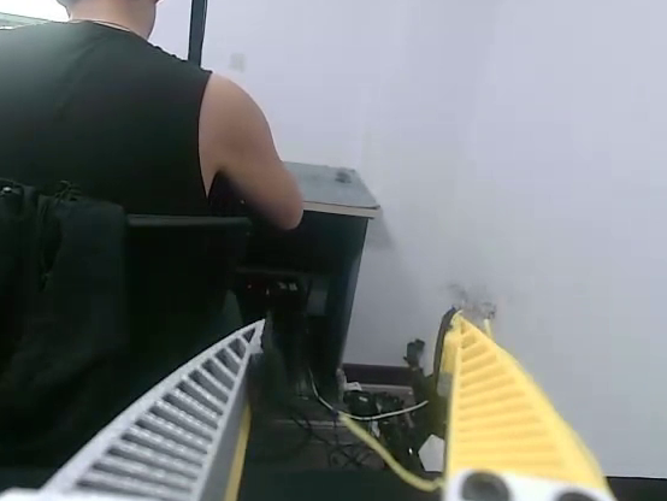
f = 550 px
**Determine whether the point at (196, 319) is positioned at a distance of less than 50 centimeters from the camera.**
No

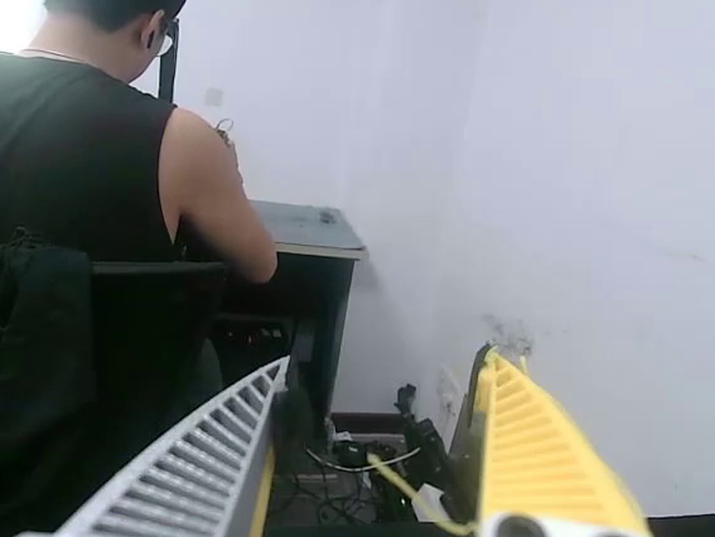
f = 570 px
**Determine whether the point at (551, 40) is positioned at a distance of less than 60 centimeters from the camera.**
No

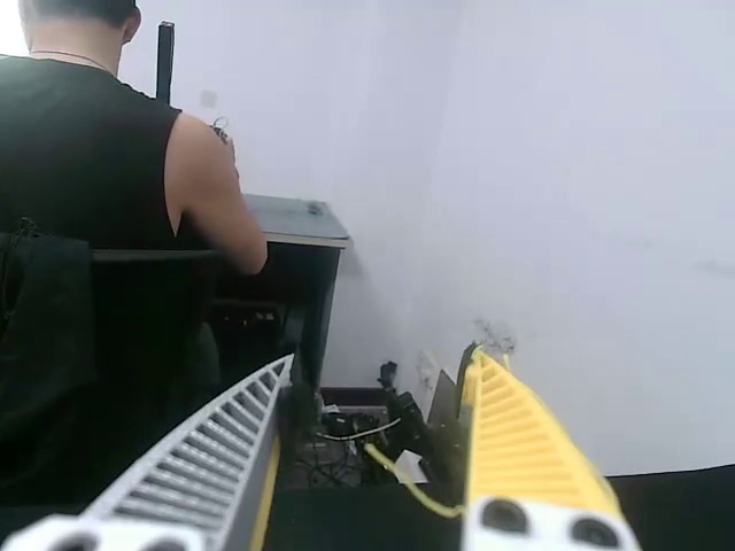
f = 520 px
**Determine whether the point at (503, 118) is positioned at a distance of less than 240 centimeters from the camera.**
Yes

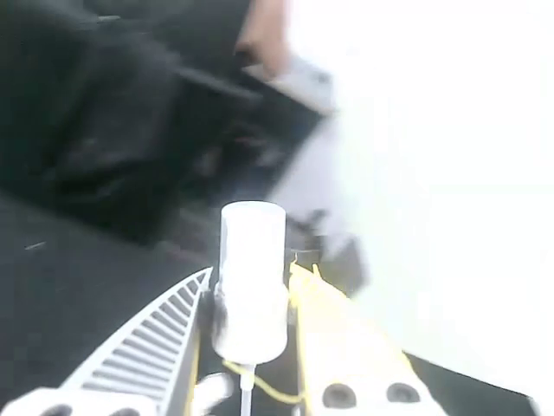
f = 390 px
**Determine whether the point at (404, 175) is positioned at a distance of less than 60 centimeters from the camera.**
No

